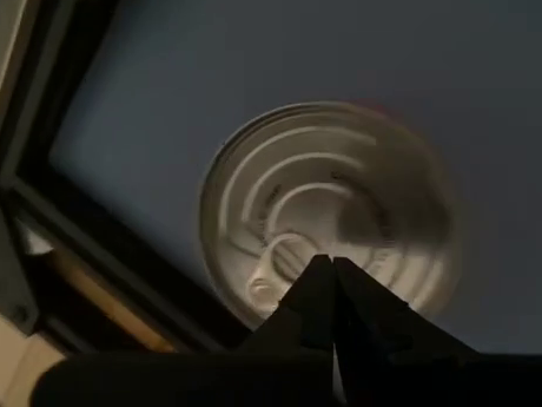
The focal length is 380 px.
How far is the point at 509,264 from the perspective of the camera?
0.424ft

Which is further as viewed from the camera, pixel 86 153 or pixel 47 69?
pixel 86 153

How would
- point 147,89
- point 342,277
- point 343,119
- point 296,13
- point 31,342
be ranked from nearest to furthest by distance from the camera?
point 342,277, point 343,119, point 296,13, point 147,89, point 31,342

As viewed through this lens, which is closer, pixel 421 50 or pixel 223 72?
pixel 421 50

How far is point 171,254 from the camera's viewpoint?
177mm

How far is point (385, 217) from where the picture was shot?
0.112m

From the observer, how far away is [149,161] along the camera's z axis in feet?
0.550

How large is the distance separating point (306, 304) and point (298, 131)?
57 mm

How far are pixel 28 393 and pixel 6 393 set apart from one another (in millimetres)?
19

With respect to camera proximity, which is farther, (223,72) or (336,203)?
(223,72)

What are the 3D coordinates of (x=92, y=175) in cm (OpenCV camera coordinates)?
(-8.0, -1.3, 17.9)

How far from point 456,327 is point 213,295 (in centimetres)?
10.3

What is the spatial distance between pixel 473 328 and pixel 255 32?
0.137 m

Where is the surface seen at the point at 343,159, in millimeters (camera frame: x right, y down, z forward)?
(21, -13, 111)

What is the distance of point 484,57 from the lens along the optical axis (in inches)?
4.54

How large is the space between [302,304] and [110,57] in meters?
0.136

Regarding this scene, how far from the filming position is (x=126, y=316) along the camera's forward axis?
0.182 m

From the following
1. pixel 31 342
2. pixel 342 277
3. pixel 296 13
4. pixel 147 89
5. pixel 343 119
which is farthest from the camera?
pixel 31 342

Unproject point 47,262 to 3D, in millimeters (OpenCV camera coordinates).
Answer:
(-102, 27, 183)

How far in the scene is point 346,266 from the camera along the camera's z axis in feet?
0.316

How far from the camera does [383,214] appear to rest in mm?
112

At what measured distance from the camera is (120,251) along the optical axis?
6.67 inches

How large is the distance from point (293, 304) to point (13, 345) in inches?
8.27
